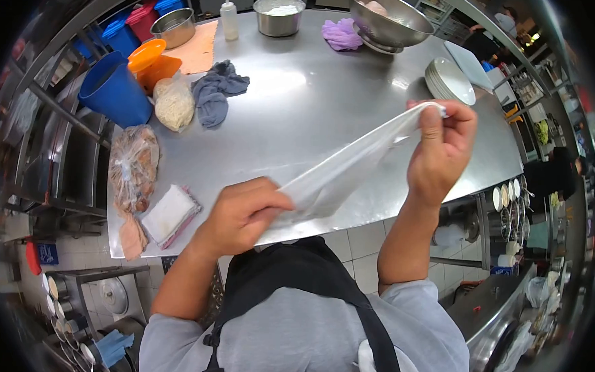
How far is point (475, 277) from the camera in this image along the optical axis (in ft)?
4.898

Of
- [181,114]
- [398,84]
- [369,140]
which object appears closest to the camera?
[369,140]

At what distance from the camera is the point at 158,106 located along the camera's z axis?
19.30 inches

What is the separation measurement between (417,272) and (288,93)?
60.1cm

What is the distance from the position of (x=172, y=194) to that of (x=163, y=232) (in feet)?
0.332

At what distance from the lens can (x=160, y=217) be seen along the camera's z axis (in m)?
0.439

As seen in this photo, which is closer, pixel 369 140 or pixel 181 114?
pixel 369 140

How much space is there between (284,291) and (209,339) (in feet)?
0.465

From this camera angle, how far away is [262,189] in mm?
225

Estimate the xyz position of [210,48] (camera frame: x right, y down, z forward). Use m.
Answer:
(-0.339, -0.543, 0.623)

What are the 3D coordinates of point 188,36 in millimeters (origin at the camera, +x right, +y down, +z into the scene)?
(-455, -634, 608)

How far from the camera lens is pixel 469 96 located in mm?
579

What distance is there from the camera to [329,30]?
67.2 centimetres

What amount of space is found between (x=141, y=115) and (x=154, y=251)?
0.421 meters

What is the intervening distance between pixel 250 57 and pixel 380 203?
0.676 m

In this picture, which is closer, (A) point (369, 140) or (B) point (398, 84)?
(A) point (369, 140)

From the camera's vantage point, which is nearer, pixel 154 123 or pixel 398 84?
pixel 154 123

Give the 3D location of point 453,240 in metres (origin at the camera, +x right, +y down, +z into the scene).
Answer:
(1.013, 0.348, 1.020)

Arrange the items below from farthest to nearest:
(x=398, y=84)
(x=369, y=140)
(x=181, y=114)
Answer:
(x=398, y=84) > (x=181, y=114) > (x=369, y=140)

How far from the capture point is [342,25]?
696 millimetres

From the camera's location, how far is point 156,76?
49.9 cm

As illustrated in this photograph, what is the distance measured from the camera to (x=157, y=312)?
0.809 ft

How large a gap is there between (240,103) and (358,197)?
456 millimetres
